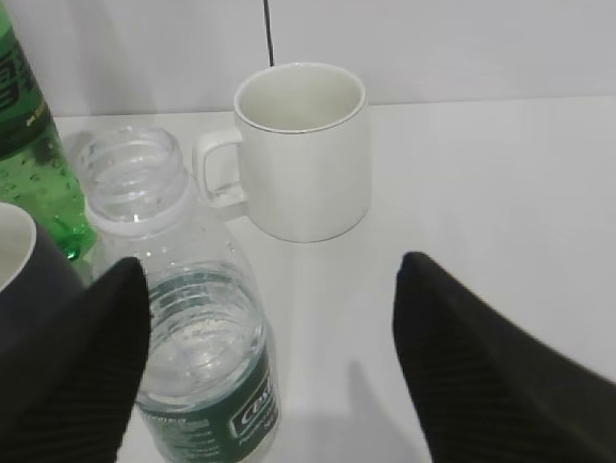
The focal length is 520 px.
With the gripper as reference, the uncapped cestbon @ column 196, row 347 sits to the left.
From the lens, the uncapped cestbon @ column 196, row 347 is about 0.171 m away.
